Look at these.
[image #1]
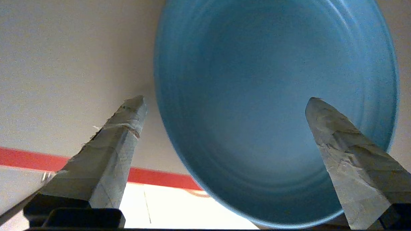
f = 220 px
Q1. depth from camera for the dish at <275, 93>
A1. 16.9 centimetres

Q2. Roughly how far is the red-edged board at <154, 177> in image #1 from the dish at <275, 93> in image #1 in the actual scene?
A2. 10.7 centimetres

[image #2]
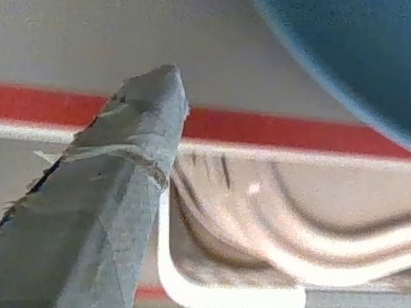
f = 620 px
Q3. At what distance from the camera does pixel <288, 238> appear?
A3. 27.1 centimetres

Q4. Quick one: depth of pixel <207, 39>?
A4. 16.7 centimetres

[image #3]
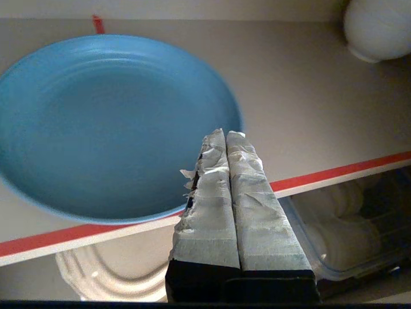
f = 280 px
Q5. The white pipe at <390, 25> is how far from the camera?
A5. 34.2 centimetres

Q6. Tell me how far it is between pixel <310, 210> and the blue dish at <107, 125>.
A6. 37.6 centimetres

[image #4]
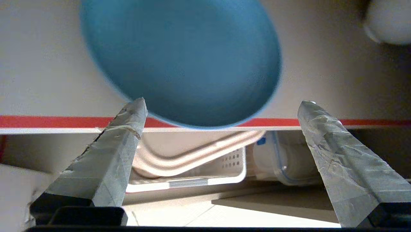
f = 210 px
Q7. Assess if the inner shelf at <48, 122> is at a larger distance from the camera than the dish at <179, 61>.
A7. No

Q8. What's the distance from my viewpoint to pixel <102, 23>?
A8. 18.2 centimetres

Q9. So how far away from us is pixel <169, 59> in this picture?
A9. 21.0 centimetres

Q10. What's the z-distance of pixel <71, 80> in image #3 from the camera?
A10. 26.1 centimetres

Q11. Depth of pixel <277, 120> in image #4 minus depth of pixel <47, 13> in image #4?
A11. 7.0 centimetres

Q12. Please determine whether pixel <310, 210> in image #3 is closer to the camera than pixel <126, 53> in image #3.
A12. No

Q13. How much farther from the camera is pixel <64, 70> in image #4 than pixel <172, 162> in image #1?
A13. 2.6 centimetres

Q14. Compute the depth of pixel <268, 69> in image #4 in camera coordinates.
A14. 23.8 centimetres

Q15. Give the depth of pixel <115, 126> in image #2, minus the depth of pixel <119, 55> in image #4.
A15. -7.4 centimetres

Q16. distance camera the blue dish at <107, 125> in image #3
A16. 24.2 centimetres

